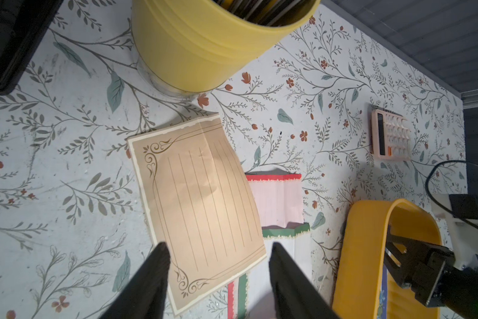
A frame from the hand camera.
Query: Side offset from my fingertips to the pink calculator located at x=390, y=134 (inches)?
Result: 13 inches to the right
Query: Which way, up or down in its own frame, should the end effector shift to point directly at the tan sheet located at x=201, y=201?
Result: down
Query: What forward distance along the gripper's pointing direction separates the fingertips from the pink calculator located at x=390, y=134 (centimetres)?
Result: 29 centimetres
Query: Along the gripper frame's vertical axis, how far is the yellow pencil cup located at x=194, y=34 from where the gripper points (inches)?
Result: 3 inches up
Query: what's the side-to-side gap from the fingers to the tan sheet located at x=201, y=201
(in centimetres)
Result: 2 centimetres to the left
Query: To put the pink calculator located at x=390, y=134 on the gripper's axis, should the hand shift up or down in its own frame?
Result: down
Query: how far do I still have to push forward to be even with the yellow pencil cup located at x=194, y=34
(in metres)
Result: 0.06 metres
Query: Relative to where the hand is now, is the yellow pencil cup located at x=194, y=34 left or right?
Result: left
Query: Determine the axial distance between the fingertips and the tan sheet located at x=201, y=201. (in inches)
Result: 4 inches
